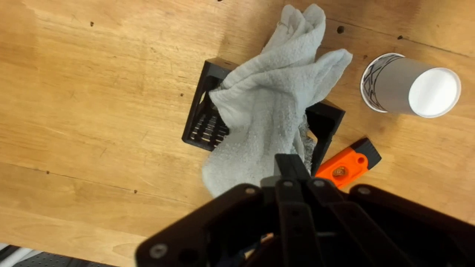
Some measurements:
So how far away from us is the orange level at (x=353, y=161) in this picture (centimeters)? 38.3 centimeters.
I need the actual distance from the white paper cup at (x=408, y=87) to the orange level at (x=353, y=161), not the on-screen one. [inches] 5.4 inches.
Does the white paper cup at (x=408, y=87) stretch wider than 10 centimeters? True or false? False.
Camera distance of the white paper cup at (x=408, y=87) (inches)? 11.0 inches.
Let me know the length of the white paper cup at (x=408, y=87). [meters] 0.110 meters.
